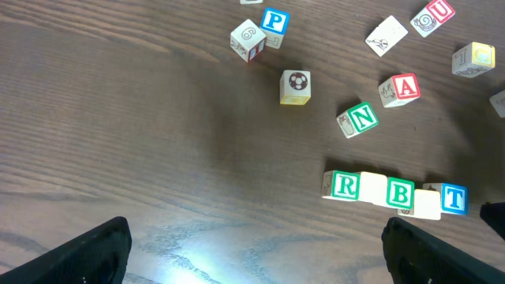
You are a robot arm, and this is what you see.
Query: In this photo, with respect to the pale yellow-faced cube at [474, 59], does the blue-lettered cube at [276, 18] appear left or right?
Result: Left.
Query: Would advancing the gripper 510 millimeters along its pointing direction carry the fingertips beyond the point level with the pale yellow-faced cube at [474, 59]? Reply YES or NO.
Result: YES.
